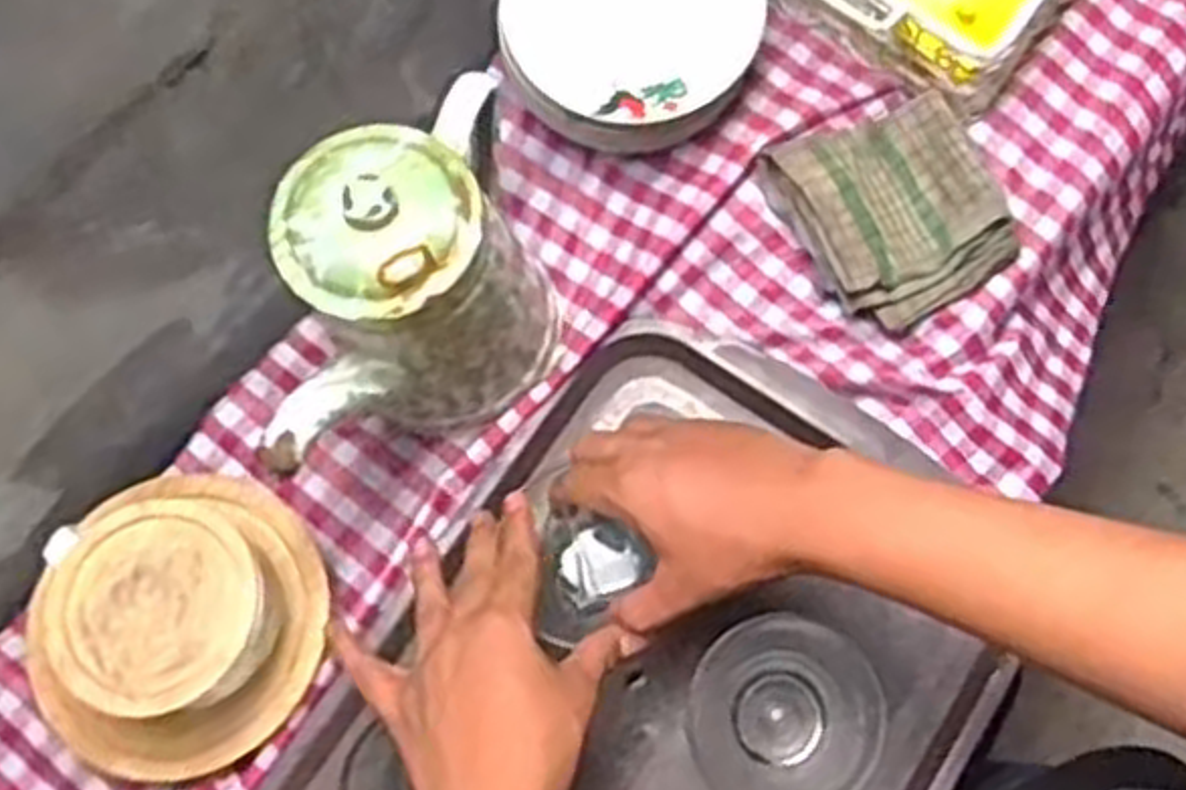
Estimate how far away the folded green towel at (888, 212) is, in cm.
75.6
